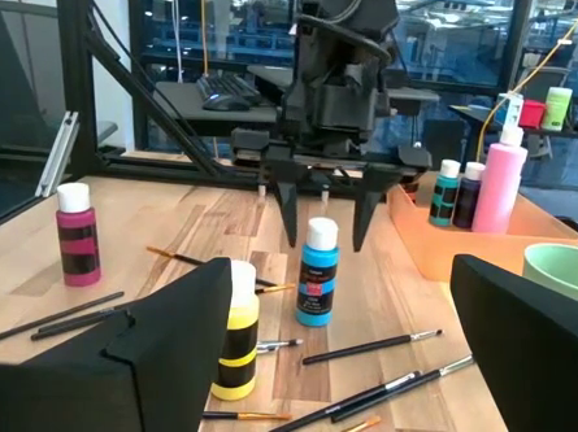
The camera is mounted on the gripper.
If the image were cropped to keep only x < width / 2, would the green cup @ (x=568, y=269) be cut out?
1: no
2: yes

2

Trading the positions of the yellow bottle @ (x=233, y=385) and the green cup, which of them, the green cup or the yellow bottle @ (x=233, y=385), moves to the right?
1: the green cup
2: the yellow bottle

2

Taking image rows numbered from the top, is the row of the green cup minus the row of the yellow bottle @ (x=233, y=385) positive or negative?
1: negative
2: positive

1

To find the orange tray @ (x=435, y=243) in a copy of this photo rotated 180 degrees, should you look on the left or right?
1: left
2: right

1

From the middle of the image, which direction, left or right, should a sideways sweep go so that it reaches the border having never met the orange tray @ (x=435, y=243)?
1: left
2: right

1

Ranking the objects by how close they appear to the image's bottom edge, closest first, does the yellow bottle @ (x=233, y=385) rank above the green cup?
1: no
2: yes

2

